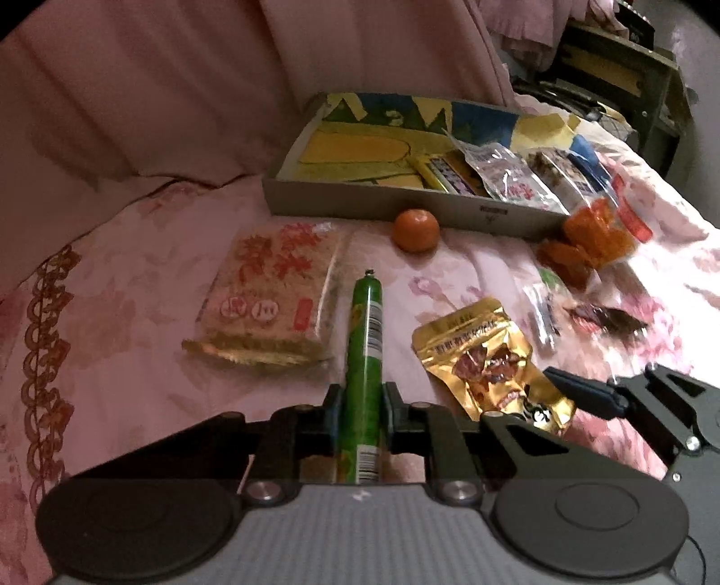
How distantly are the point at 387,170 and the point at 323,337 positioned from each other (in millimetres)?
212

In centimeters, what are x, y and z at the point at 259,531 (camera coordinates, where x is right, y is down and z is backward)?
(-1.8, 3.7, -4.6)

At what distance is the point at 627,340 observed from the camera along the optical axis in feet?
0.64

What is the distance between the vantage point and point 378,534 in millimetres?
47

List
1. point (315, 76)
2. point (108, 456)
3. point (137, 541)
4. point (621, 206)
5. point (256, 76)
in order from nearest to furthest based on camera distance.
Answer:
point (137, 541) → point (108, 456) → point (621, 206) → point (256, 76) → point (315, 76)

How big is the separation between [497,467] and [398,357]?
0.11 meters

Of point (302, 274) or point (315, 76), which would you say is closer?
point (302, 274)

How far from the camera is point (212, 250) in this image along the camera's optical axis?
0.22 meters

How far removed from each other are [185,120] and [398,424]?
0.39m

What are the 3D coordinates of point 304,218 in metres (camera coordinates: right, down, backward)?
(-0.048, -0.076, -0.259)

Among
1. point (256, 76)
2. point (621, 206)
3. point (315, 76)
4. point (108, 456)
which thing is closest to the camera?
point (108, 456)

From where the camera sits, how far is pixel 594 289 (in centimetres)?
22.5

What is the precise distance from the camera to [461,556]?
0.04 metres

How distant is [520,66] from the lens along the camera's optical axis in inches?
23.49

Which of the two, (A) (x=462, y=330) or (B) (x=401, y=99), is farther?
(B) (x=401, y=99)

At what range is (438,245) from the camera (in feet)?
0.79

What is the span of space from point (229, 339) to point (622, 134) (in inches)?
24.69

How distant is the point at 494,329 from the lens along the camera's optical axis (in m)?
0.18

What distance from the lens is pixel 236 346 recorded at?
0.524 ft

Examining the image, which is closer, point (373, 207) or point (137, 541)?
point (137, 541)

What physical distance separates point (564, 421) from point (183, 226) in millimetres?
299

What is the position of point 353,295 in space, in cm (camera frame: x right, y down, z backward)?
(-0.6, -0.9, -18.7)

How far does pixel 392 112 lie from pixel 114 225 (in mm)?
354
